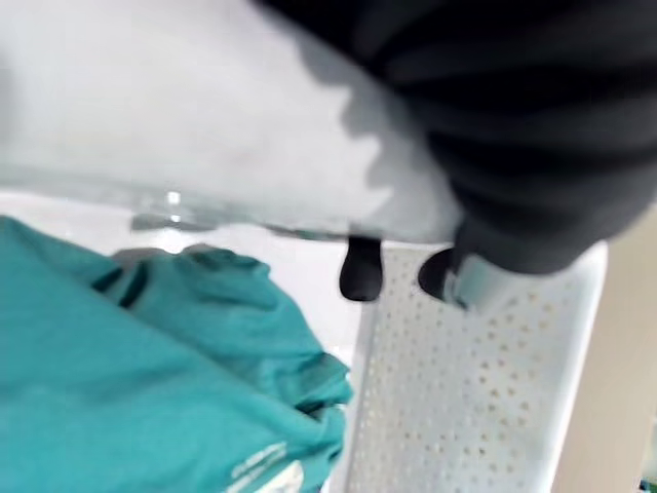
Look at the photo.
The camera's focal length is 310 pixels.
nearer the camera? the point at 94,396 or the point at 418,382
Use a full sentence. Out of the point at 94,396 and the point at 418,382, closest to the camera is the point at 94,396.
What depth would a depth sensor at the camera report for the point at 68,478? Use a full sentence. The point at 68,478 appears at a camera distance of 10.2 cm.
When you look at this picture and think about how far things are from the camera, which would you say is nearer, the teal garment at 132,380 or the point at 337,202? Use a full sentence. Of the teal garment at 132,380 and the point at 337,202, the one in front from the camera's view is the point at 337,202.
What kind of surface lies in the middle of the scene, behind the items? It is a plain, smooth white surface.
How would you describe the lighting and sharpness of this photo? Brightly lit, overexposed in places, and somewhat blurry.
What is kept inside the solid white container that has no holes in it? The white container isn't solid, as it is covered in small holes, and no contents are plain to see.
